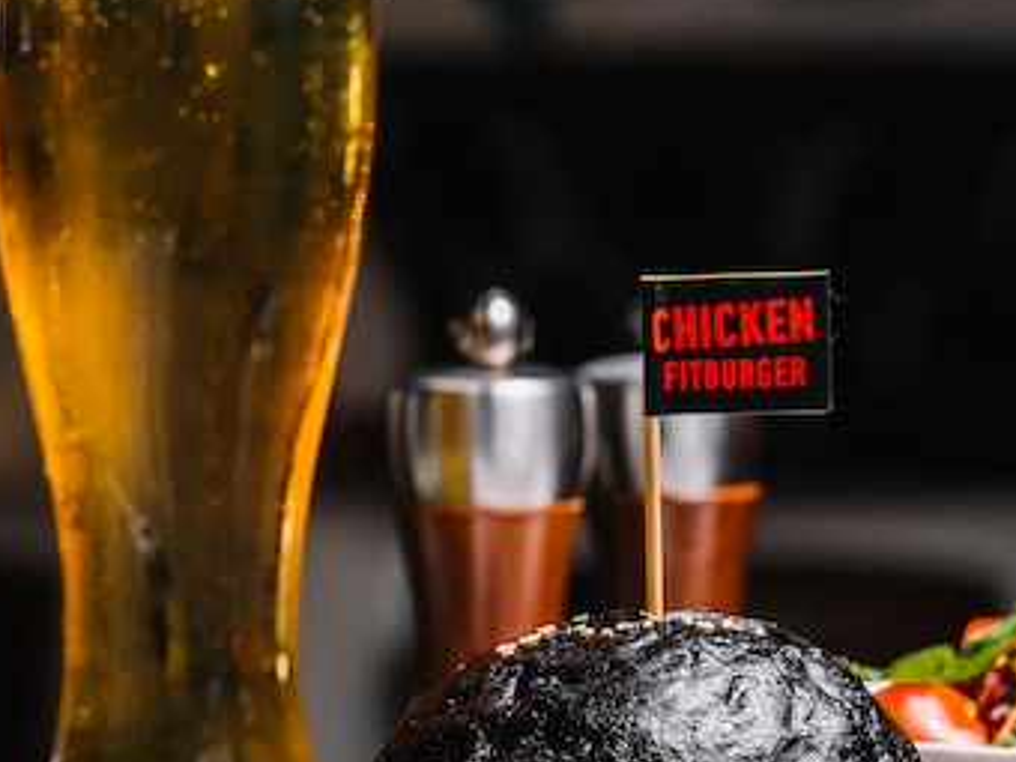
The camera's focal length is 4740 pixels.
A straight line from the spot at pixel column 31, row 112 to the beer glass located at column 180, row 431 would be 73 mm long.
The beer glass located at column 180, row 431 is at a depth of 989 mm.
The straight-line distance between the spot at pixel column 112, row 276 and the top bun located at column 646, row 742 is 208 mm.
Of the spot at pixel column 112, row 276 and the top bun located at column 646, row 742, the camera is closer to the top bun located at column 646, row 742.
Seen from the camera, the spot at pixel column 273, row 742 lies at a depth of 1013 mm.
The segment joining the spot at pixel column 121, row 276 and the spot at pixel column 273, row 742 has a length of 108 mm.
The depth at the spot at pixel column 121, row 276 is 980 mm.
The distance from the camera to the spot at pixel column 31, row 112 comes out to 981 mm.
